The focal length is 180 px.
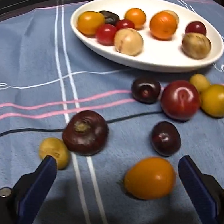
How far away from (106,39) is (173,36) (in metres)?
0.13

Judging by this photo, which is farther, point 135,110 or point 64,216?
point 135,110

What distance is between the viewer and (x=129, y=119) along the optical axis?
17.8cm

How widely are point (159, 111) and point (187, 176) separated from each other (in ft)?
0.32

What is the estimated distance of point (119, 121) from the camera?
176 mm

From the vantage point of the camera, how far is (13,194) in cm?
6.9

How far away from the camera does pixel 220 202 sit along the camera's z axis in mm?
63

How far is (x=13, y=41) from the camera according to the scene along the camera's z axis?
0.836ft

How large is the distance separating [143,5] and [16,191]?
384 millimetres

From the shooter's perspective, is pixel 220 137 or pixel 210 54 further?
pixel 210 54

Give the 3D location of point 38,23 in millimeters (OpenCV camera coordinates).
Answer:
(-149, -176, 297)

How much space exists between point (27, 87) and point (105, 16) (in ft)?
0.55

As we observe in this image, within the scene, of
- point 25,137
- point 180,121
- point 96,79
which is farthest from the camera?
point 96,79

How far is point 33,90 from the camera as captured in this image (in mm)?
198

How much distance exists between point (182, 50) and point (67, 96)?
0.19 meters

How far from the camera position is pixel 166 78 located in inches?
8.42

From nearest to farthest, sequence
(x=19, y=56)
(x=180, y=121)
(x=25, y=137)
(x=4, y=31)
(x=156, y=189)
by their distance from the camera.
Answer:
(x=156, y=189) < (x=25, y=137) < (x=180, y=121) < (x=19, y=56) < (x=4, y=31)

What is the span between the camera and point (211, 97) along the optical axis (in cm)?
16.9

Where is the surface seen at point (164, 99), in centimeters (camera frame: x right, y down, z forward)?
(5.1, -1.2, 16.6)

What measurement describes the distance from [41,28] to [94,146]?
0.835 feet

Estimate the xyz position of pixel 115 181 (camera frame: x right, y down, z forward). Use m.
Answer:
(0.003, 0.060, 0.143)

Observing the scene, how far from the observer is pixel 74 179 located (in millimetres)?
143

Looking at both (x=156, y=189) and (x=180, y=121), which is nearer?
(x=156, y=189)
